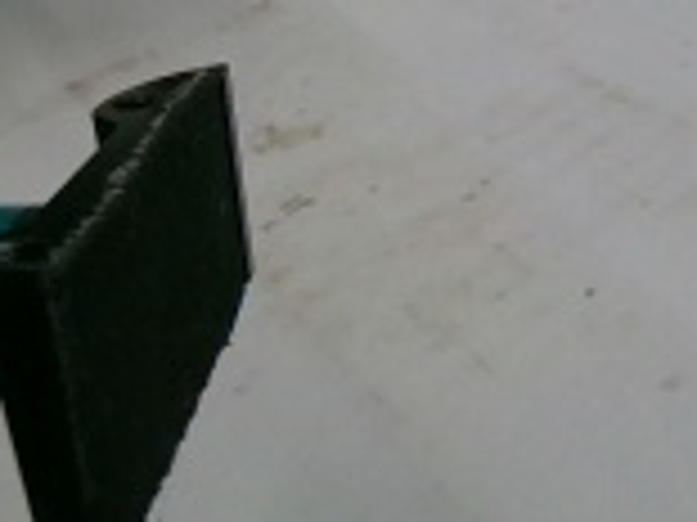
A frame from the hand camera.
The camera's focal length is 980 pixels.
In this picture, how far from the camera is the spot at pixel (x=285, y=218)? approximately 26.5 centimeters
Not the pixel distance, the real one: how far is the spot at pixel (x=285, y=218) from the spot at pixel (x=384, y=92)? approximately 6.0 centimeters
What is the range offset of the spot at pixel (x=384, y=92) behind the spot at pixel (x=321, y=263)? approximately 4.9 centimeters
How far off is the spot at pixel (x=254, y=173) from the spot at pixel (x=182, y=357)? approximately 18.5 centimeters
